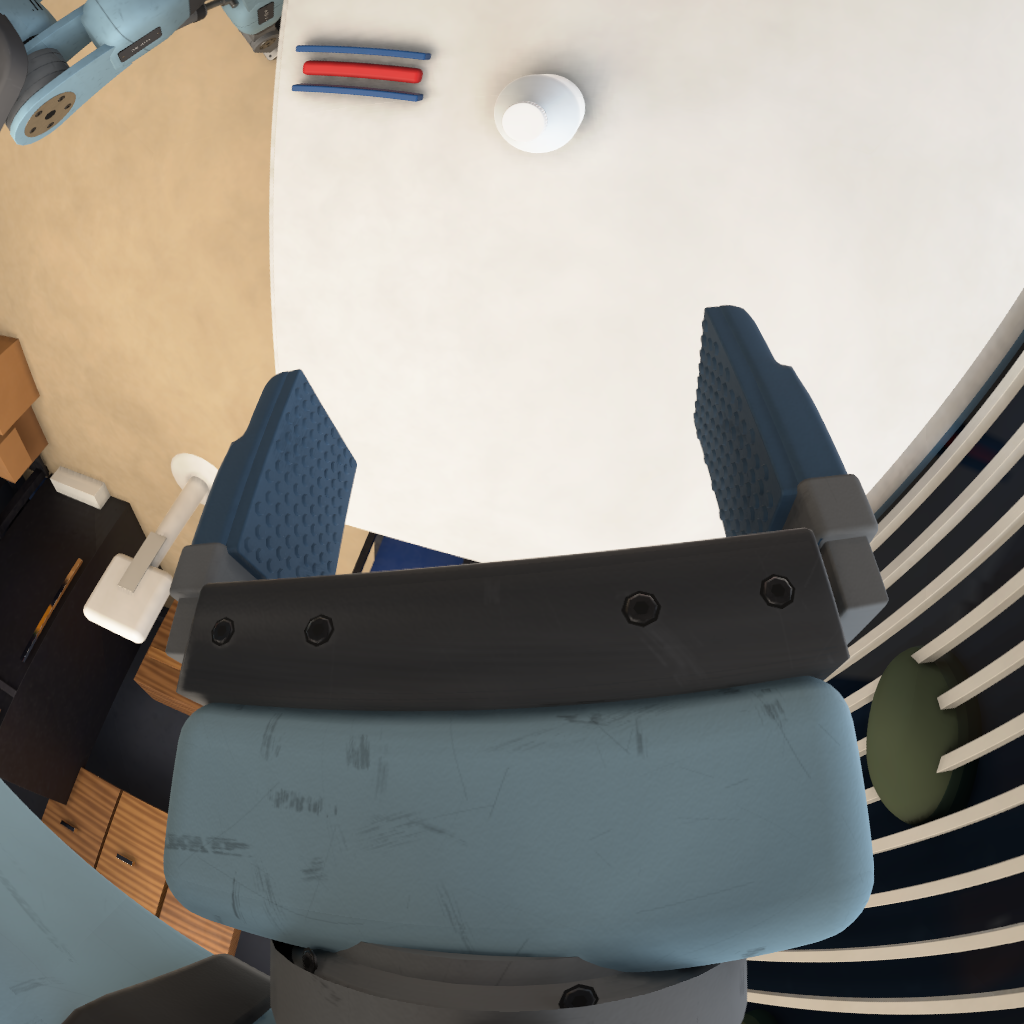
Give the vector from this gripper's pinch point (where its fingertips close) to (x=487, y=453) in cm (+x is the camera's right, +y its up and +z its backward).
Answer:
(-3.6, 6.0, -68.0)

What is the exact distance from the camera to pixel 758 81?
365 mm

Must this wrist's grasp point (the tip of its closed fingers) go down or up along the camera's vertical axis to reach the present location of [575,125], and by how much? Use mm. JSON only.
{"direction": "up", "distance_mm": 293}

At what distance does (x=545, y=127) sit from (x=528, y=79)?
0.077 m

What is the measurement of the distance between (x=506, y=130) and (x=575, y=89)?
0.146 metres

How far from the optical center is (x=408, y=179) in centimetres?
51.1

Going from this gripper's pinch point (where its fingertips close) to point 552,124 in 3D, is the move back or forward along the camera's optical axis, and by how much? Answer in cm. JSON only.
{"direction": "forward", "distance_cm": 21.0}

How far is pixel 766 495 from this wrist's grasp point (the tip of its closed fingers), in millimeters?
69

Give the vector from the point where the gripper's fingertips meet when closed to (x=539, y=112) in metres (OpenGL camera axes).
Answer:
(0.021, 0.253, -0.174)

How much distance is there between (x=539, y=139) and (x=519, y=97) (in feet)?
0.130

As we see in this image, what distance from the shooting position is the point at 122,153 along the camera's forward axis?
45.78 inches

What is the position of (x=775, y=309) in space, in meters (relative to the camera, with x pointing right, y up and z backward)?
(0.317, 0.243, -0.552)

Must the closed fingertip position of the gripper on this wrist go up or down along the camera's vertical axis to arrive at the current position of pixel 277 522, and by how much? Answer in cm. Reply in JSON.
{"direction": "down", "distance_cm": 3.2}

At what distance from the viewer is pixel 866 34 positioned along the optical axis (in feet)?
0.940

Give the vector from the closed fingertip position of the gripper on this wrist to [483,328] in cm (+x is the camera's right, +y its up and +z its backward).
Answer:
(-3.5, 20.4, -52.0)

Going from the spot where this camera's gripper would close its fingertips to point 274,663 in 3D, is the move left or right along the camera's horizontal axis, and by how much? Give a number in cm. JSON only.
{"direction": "left", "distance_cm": 3.2}

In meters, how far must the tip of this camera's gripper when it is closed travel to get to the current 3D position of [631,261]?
0.512

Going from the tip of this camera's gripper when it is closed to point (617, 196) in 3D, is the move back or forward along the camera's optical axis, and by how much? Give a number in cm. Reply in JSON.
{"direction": "forward", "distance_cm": 36.7}

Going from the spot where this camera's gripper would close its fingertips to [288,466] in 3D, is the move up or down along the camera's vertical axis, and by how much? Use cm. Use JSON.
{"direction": "down", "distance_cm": 2.0}

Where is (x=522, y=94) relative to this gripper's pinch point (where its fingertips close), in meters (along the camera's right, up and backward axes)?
(0.009, 0.297, -0.198)
